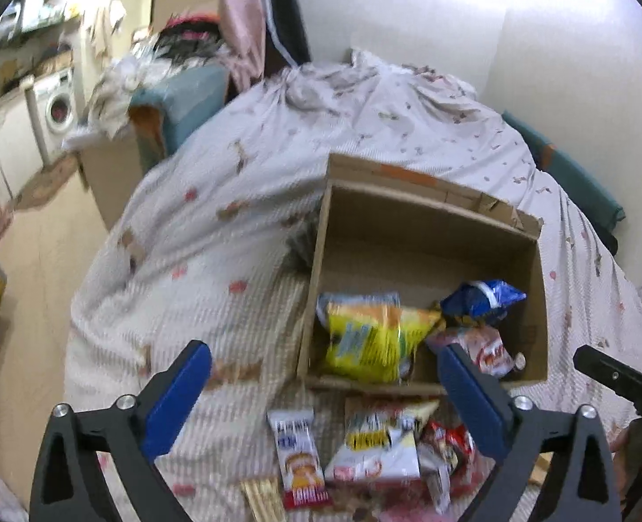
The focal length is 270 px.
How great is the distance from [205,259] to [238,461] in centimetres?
25.9

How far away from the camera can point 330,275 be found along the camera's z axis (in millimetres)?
332

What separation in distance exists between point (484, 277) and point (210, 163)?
18.70 inches

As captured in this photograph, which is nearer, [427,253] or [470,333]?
[470,333]

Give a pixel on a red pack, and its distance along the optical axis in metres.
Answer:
(451, 448), 0.187 metres

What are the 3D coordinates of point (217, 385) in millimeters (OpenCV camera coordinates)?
(-106, 126, 245)

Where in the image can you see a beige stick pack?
(265, 510)

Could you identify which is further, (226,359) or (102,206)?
(102,206)

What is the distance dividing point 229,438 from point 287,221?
31.9cm

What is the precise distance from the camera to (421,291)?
13.27 inches

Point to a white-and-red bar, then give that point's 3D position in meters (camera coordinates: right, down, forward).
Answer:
(300, 457), at (-0.018, 0.172, 0.195)

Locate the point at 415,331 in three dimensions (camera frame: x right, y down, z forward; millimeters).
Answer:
(79, 59, 215)

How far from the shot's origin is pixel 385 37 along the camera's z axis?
1.121 metres

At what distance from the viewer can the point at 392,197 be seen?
0.857 ft

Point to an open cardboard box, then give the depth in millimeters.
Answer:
(424, 230), 306 millimeters

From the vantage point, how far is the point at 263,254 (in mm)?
373

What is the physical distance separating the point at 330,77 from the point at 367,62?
33.7 cm

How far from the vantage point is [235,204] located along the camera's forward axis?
39.1 cm

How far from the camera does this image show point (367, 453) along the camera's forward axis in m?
0.184

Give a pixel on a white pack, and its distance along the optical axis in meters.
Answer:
(376,448), 0.184 meters

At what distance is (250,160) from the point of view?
0.503 metres

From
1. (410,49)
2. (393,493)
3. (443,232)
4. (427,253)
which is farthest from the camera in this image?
(410,49)

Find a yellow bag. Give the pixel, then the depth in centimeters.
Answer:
(367, 337), 20.6 centimeters
